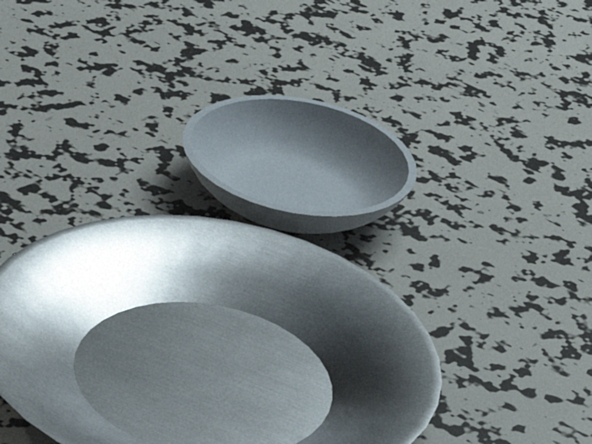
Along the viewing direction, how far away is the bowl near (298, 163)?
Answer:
That's 0.772 m.
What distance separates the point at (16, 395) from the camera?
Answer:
Close to 0.601 m.
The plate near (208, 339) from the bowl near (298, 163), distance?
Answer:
approx 0.127 m
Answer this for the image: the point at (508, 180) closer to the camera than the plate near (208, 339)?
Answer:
no
